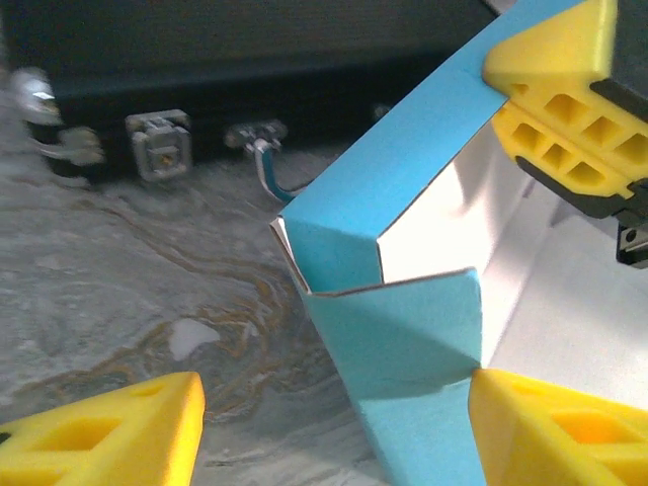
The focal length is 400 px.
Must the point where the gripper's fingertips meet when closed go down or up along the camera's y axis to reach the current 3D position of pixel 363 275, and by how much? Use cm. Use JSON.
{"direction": "up", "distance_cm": 2.7}

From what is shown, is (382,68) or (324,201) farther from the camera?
(382,68)

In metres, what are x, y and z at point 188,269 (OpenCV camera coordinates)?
(-0.070, 0.013, 0.199)

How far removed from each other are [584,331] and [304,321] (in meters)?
0.171

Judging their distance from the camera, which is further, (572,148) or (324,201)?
(572,148)

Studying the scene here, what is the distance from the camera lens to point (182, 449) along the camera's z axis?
8.3 centimetres

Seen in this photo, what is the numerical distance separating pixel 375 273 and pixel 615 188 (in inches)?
3.87

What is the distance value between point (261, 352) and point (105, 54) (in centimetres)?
15.0

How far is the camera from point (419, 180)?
0.339 feet

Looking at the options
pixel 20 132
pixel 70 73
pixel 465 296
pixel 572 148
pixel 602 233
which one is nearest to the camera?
pixel 465 296

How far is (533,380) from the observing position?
0.269 feet

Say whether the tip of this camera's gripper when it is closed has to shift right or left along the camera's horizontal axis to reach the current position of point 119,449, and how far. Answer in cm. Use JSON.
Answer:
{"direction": "left", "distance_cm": 3.4}

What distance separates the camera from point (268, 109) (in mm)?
210

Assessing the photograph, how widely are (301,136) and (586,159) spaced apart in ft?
0.495

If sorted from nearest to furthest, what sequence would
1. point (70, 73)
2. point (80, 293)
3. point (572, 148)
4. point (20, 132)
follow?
point (572, 148) → point (70, 73) → point (80, 293) → point (20, 132)

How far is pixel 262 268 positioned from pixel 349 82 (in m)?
0.113

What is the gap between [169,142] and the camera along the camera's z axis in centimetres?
18.9

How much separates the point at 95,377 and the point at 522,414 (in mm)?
167

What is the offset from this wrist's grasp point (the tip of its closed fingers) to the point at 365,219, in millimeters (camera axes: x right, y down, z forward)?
(7, -41, 3)

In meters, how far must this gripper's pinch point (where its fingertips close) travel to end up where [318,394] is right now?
0.097

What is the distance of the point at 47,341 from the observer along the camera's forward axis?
0.553 feet

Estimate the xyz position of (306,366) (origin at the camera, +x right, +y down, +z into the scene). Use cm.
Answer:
(-1.1, 5.8, 18.9)

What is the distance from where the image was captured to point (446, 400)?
4.16 inches

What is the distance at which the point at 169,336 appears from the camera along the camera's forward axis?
181mm

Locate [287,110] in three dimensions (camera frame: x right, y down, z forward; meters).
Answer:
(-0.023, -0.072, 0.216)

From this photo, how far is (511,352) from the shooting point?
21.8 cm
